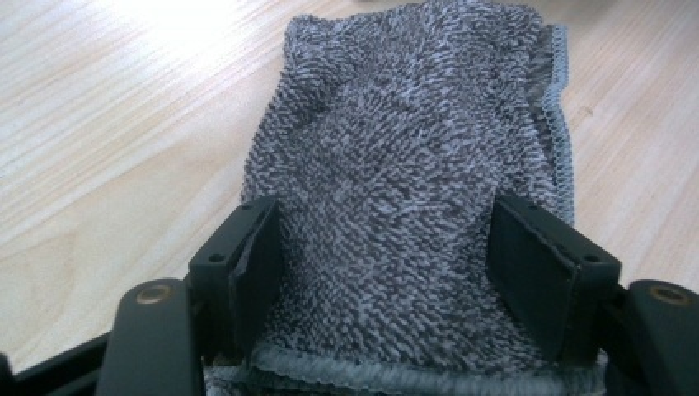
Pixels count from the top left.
Input: Is the distance from the camera to the folded grey terry cloth near (404,124) smaller than the distance from the camera to point (75,223)?
Output: Yes.
Input: Guess how far point (383,147) is from the lens. Reply in plain English.
Output: From the viewpoint of this photo, point (383,147) is 95 mm away.
Input: How far back from the lens is point (534,58)? Reply in plain English.
Output: The camera's distance to point (534,58) comes out to 115 mm.
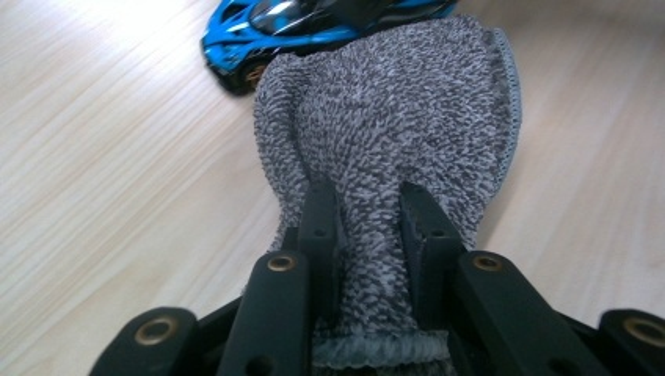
Input: Is the distance from the camera to point (385,257) smaller than the distance from the camera to the car near (267,36)?
Output: Yes.
Input: Guess how far the grey knitted cloth near (392,133) is from the lens. Reply in plain English.
Output: From the viewpoint of this photo, the grey knitted cloth near (392,133) is 104 mm away.
Input: How far back from the lens is point (99,231)? Reply in plain English.
Output: The camera's distance to point (99,231) comes out to 171 mm.
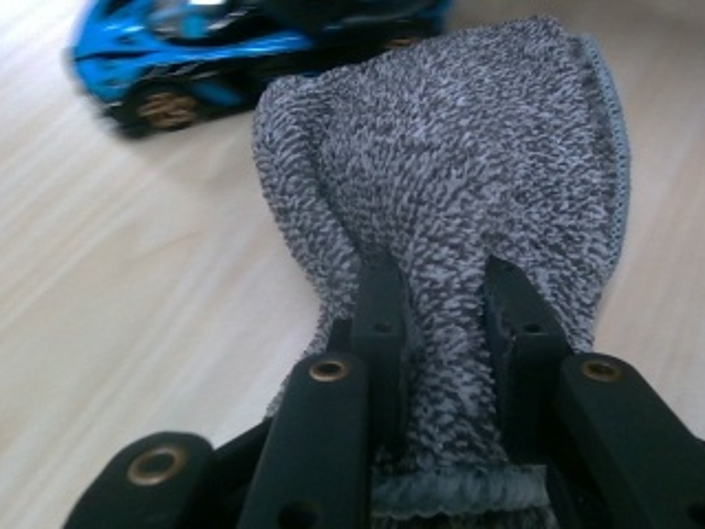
Input: Is the distance from the camera to point (232,36) smaller than the distance from the camera to point (635,329)?
Output: No.
Input: Guess how far point (146,166) is from the lens. Reply in plain English.
Output: From the viewpoint of this photo, point (146,166) is 183 mm away.
Input: How far back from the lens is point (47,23)? Reply in plain English.
Output: The camera's distance to point (47,23) comes out to 215 mm.
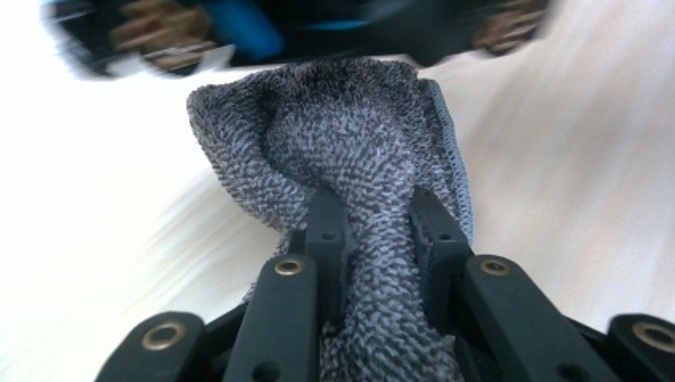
Input: Is the distance from the camera to point (486,139) smaller than the distance from the camera to the grey cloth near (351,152)?
Output: No.
Input: Guess how far point (408,220) is from the lens. Reply in plain English.
Output: From the viewpoint of this photo, point (408,220) is 90 mm away.
Input: How far back from the lens is point (190,284)? Reply in plain English.
Output: The camera's distance to point (190,284) comes out to 150 mm.
